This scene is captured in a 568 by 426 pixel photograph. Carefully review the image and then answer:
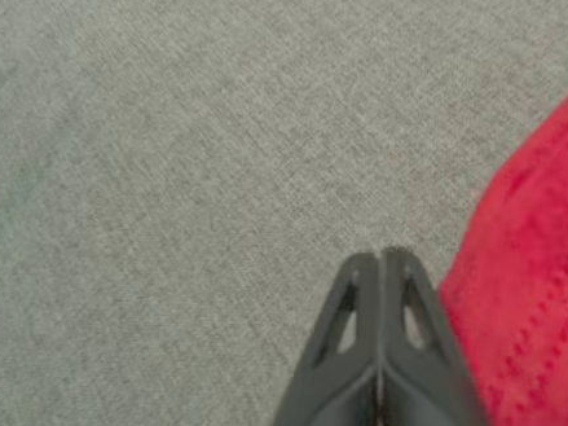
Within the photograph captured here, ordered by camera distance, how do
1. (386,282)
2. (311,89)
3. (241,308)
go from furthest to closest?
(311,89) > (241,308) > (386,282)

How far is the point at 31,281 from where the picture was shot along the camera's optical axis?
0.616 ft

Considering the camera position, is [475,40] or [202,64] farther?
[202,64]

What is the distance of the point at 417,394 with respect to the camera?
7.2 centimetres

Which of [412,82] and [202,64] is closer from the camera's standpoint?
[412,82]

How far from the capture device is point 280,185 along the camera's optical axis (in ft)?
0.549

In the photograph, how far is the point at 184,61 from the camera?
8.10 inches

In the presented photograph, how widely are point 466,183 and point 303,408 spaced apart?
0.090 metres

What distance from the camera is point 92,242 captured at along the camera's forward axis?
18.4 cm

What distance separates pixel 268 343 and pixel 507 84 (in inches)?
3.45

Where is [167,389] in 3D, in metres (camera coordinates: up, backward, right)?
(-0.041, -0.152, -0.027)

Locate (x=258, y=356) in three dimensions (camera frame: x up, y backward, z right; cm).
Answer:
(-3.2, -14.6, -0.6)

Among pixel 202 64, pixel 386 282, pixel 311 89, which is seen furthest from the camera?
pixel 202 64

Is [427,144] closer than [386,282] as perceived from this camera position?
No

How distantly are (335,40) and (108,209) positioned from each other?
0.081 meters

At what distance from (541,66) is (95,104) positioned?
0.137 m

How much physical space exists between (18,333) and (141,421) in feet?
0.170

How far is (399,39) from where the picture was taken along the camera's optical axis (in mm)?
179

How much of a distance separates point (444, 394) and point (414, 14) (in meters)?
0.137

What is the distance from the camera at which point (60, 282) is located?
0.182m

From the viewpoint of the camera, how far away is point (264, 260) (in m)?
0.157

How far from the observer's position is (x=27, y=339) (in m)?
0.179

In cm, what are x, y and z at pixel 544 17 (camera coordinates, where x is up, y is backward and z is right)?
(5.3, -16.7, 7.0)
